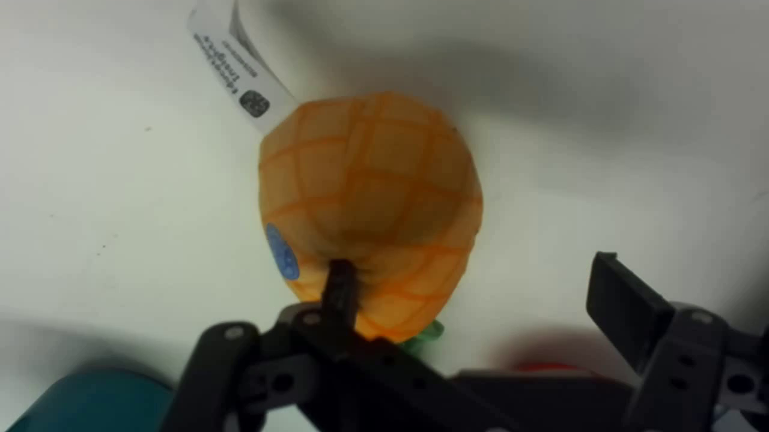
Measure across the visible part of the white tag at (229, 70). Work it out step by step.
True span ≈ 1.5 cm
Edges: (219, 80), (249, 54)
Span in pixels = sqrt((249 - 219)^2 + (80 - 54)^2) = 40 px
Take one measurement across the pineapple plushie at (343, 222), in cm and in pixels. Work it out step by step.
True span ≈ 8.0 cm
Edges: (266, 233), (482, 205)
Span in pixels = sqrt((482 - 266)^2 + (233 - 205)^2) = 218 px
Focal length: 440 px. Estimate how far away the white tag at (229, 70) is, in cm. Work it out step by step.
Distance from the camera = focal length * true span / span in pixels = 440 * 1.5 / 40 = 16.5 cm
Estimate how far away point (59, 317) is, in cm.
27.4
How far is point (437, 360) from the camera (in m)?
0.263
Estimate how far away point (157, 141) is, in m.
0.209
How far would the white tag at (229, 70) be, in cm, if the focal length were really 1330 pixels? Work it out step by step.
Distance from the camera = focal length * true span / span in pixels = 1330 * 1.5 / 40 = 49.9 cm
